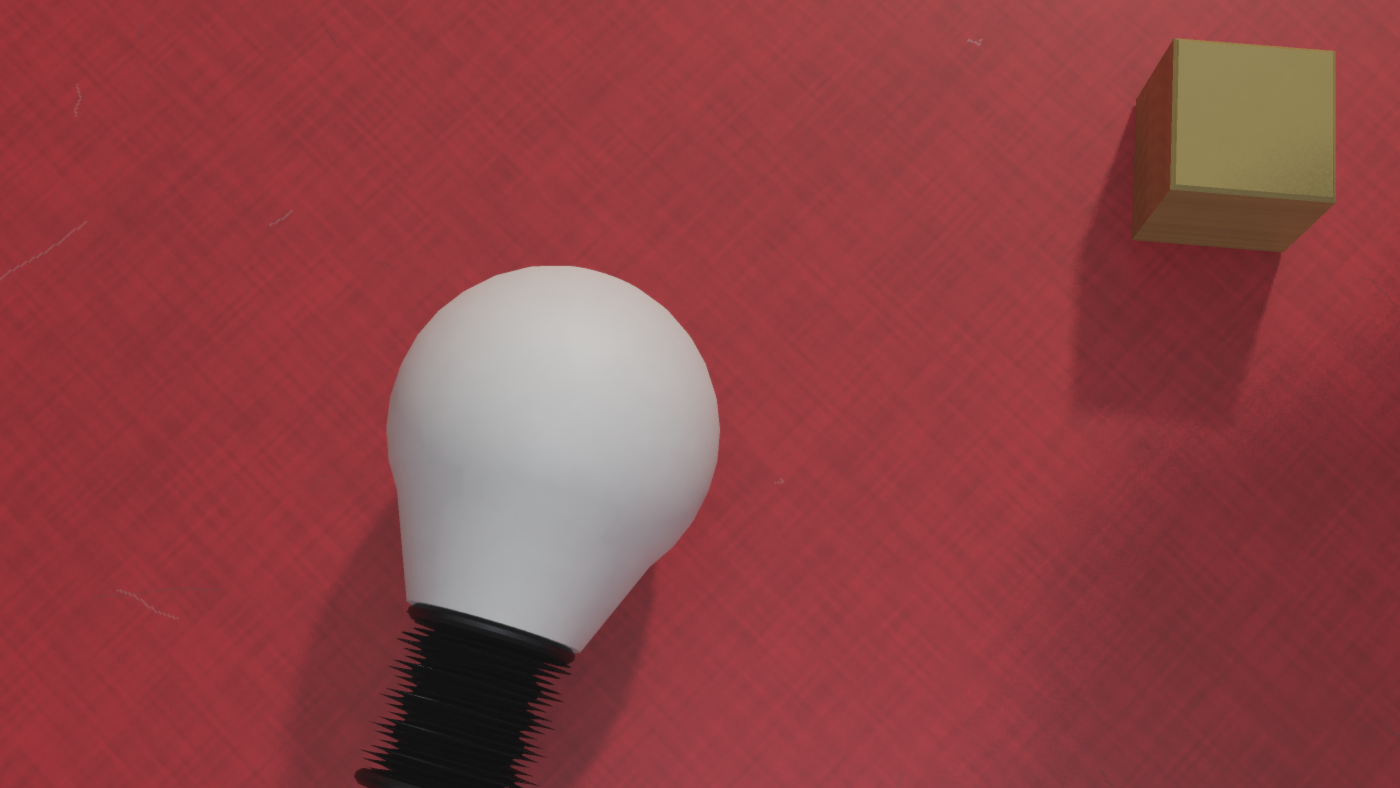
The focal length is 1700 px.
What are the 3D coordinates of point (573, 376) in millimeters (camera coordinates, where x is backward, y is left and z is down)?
(-228, 17, -2)

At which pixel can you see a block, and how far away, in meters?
(1235, 145), 0.261 meters

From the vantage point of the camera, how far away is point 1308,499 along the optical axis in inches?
10.75

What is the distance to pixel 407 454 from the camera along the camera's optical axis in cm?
23.6

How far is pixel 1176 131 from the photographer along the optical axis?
0.261 metres

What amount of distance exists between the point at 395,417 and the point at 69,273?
7.9 centimetres

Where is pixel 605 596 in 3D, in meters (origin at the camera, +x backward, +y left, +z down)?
(-0.239, 0.013, 0.028)

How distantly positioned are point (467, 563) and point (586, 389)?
2.9cm

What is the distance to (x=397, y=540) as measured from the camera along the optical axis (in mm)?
272

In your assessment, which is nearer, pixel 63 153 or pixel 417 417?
pixel 417 417

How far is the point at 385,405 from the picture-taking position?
0.277 meters

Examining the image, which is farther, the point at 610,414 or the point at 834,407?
the point at 834,407

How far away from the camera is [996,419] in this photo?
276 mm

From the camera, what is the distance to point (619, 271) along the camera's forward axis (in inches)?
11.12

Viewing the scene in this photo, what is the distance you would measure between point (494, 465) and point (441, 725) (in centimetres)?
3.7

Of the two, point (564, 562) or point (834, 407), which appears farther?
point (834, 407)

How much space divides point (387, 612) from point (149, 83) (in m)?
0.101

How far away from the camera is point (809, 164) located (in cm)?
28.7
